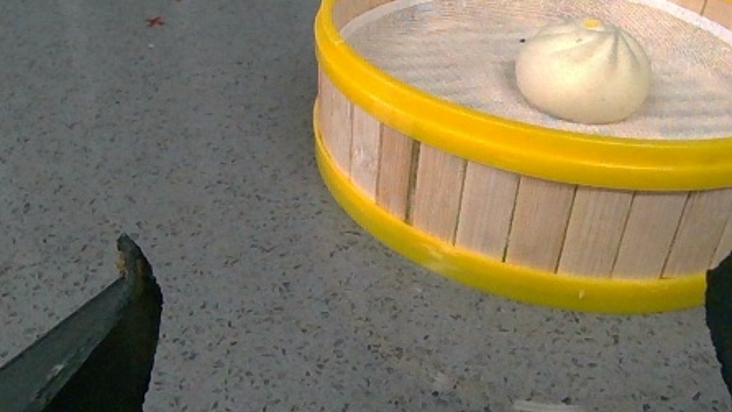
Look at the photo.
[request] In this image, is the cream-white bun narrower than 120 mm?
1) No
2) Yes
[reply] 2)
[request] I want to know how far the yellow-rimmed wooden-slat steamer basket is from the camera.
1) 383 mm
2) 207 mm
[reply] 2)
[request] Camera distance of the cream-white bun?
1) 269 mm
2) 470 mm
[reply] 1)
